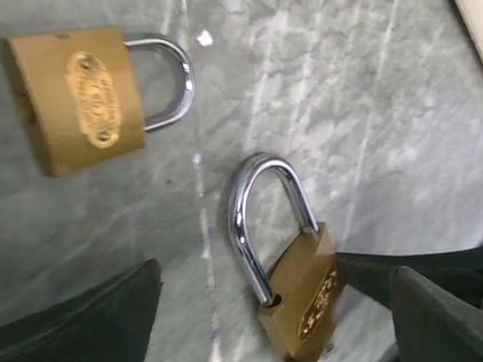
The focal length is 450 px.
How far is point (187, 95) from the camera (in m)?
0.164
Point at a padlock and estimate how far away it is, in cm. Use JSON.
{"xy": [72, 77], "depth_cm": 12.0}
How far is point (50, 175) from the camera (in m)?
0.129
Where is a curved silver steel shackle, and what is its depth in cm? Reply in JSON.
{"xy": [259, 163], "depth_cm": 20.1}
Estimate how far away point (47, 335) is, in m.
0.085
